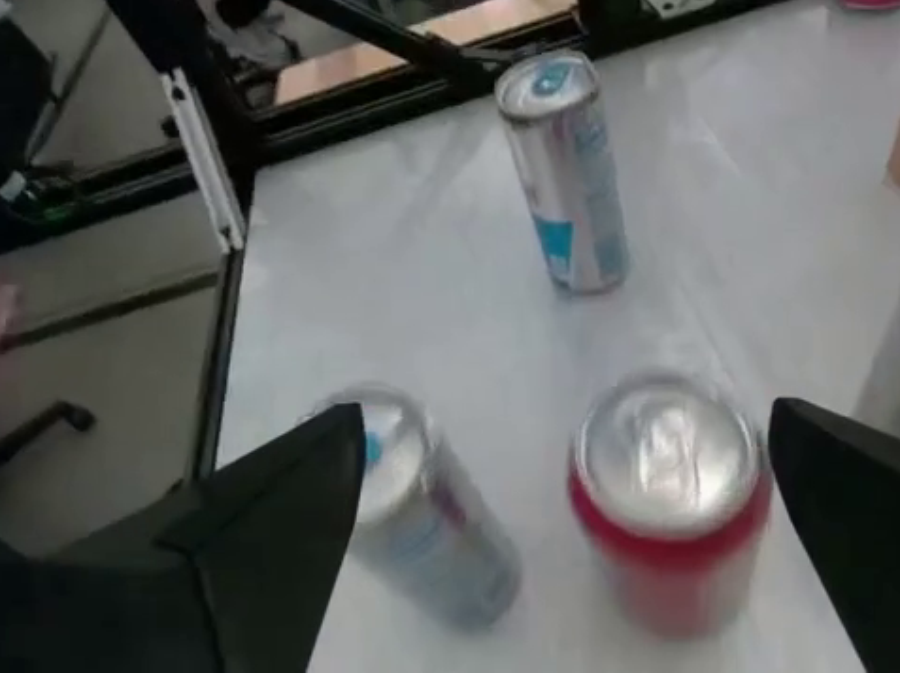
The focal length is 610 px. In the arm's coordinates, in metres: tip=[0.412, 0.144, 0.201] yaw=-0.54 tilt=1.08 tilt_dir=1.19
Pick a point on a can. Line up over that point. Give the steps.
Can: pixel (546, 91)
Going straight down, the gripper lands at: (663, 672)
Error right in the picture: about -0.010 m
Error up in the picture: about 0.230 m
Picture right, in the arm's axes = (cos(yaw), sin(yaw)) = (cos(-0.54), sin(-0.54)) = (0.858, -0.514)
Picture up, in the arm's axes = (-sin(yaw), cos(yaw)) = (0.514, 0.858)
Move = error right * picture right + error up * picture up = -0.010 * (0.858, -0.514) + 0.230 * (0.514, 0.858) = (0.110, 0.202) m
New position = tip + move = (0.412, 0.144) + (0.110, 0.202) = (0.522, 0.346) m
Length of the move = sqrt(0.110^2 + 0.202^2) = 0.230 m
Lined up before moving (within 0.02 m)? 0.230 >= 0.02, so no
